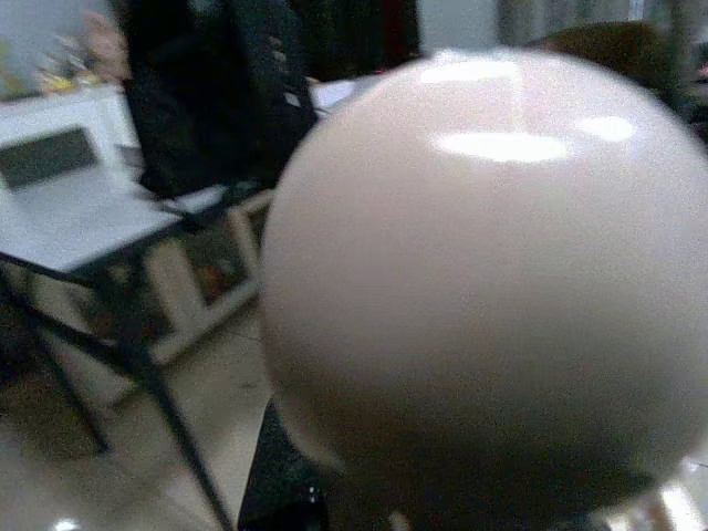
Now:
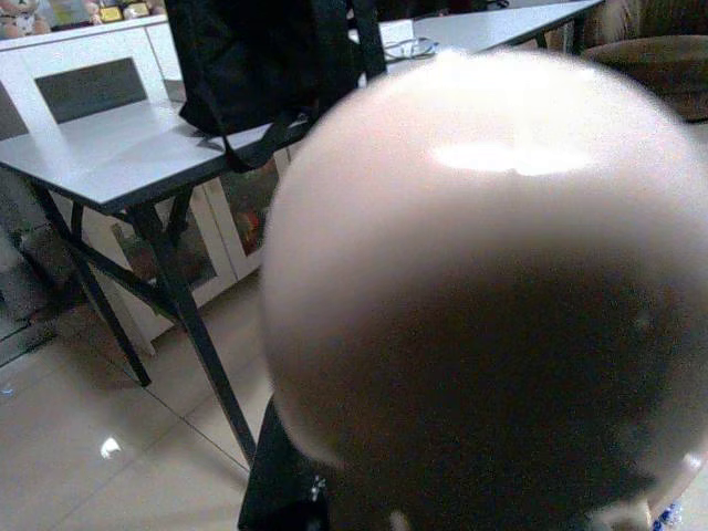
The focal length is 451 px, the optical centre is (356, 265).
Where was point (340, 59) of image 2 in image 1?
[283, 122]
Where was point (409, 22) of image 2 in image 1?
[349, 83]
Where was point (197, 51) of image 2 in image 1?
[149, 123]
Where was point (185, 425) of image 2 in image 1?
[147, 491]
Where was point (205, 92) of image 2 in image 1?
[157, 158]
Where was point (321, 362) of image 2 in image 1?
moved
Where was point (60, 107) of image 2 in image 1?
[14, 178]
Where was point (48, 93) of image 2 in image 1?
[2, 165]
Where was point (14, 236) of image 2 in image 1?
out of view
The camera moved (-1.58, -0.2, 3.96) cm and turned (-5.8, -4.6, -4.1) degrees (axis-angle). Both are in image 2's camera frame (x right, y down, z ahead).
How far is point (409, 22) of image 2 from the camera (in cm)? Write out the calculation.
In image 1: (349, 83)
Lens distortion: small
Corrected for the turn = (349, 83) rotated by (5.8, 4.6, 4.1) degrees = (401, 28)
Disparity in x = 401 - 409 = -8 px, too small to triangulate
Depth ≈ 110.2 cm
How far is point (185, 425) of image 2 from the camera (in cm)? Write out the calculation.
In image 1: (147, 491)
Lens distortion: small
Corrected for the turn = (147, 491) rotated by (5.8, 4.6, 4.1) degrees = (184, 417)
Disparity in y = 417 - 425 = -8 px, too small to triangulate
Depth ≈ 96.6 cm
